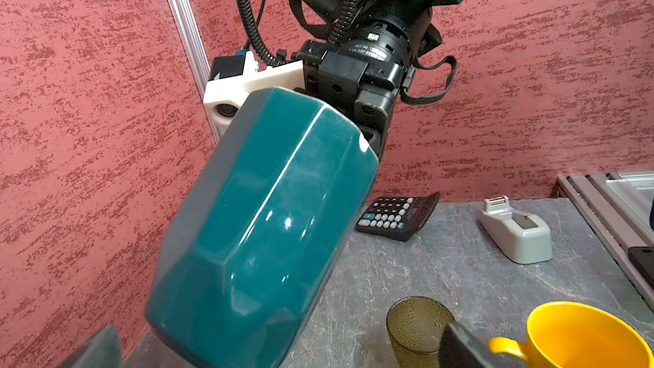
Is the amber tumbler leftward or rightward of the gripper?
Right.

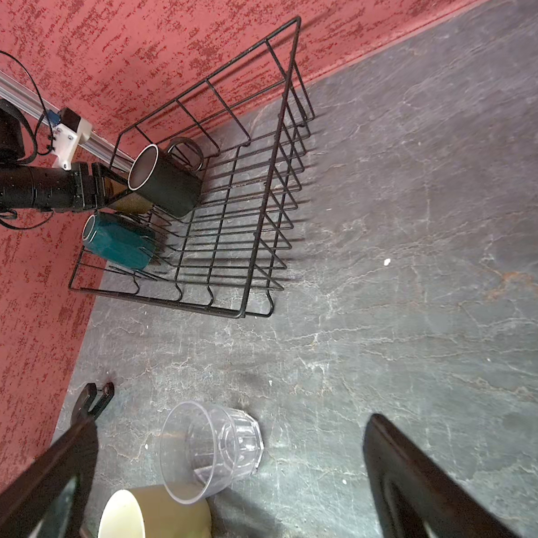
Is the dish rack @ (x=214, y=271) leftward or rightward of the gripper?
Left.

